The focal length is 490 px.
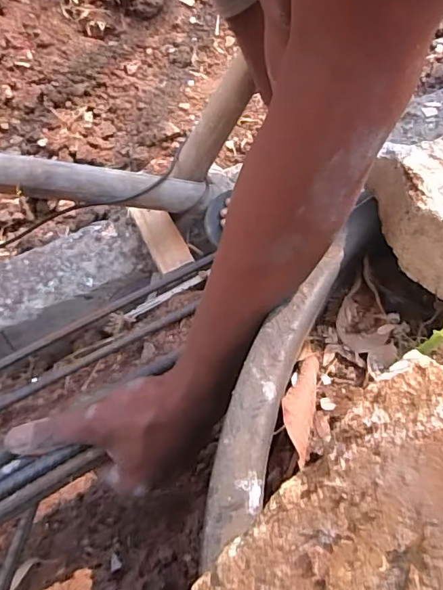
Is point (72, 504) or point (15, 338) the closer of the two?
point (72, 504)

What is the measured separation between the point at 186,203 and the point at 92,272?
204mm

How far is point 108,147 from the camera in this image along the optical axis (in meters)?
1.109

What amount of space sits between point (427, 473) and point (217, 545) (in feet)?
0.405

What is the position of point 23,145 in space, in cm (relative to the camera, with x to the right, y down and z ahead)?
(-41.8, -33.9, 110.9)

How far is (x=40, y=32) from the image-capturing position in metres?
1.139

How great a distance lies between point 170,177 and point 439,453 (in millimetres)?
735

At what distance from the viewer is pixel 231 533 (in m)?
0.252

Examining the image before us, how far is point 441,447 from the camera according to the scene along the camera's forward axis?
0.514ft

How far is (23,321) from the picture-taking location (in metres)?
0.896

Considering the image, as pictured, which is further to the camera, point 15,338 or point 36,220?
point 36,220

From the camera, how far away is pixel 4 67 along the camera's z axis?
3.647 ft

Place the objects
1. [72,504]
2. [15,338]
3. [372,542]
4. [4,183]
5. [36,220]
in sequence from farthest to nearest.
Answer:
1. [36,220]
2. [15,338]
3. [4,183]
4. [72,504]
5. [372,542]

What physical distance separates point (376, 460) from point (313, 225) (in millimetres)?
127

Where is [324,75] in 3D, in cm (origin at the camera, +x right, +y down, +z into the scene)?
(4.7, -10.1, 20.5)

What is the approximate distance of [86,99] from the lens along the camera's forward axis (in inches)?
44.75

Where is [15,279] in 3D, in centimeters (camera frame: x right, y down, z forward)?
(-33.9, -4.4, 92.8)

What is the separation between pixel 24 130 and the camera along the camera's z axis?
111.2cm

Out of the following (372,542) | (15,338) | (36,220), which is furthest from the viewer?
(36,220)

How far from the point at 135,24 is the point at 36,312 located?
2.631 ft

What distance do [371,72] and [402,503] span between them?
6.44 inches

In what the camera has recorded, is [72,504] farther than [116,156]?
No

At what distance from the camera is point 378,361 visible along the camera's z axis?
1.011 ft
